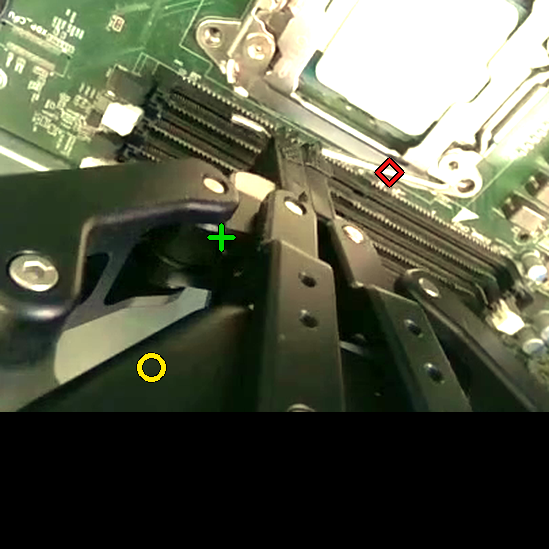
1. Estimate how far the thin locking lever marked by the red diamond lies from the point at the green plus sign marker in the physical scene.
3.3 inches.
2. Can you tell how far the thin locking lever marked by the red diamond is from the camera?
6.8 inches.
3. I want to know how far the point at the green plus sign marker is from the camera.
4.3 inches.
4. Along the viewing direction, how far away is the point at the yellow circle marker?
2.7 inches.
